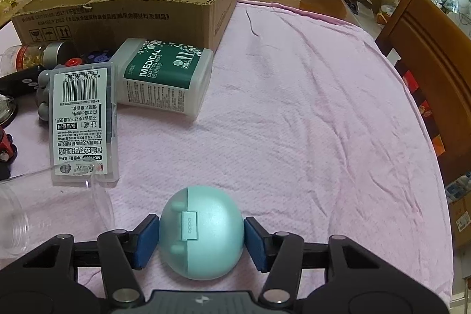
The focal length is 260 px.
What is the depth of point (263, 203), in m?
0.172
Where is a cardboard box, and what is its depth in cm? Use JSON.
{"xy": [177, 5], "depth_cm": 18.5}
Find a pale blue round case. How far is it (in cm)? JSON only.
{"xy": [202, 233], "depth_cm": 13.0}
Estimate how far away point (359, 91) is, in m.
0.240
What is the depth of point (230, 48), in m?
0.275
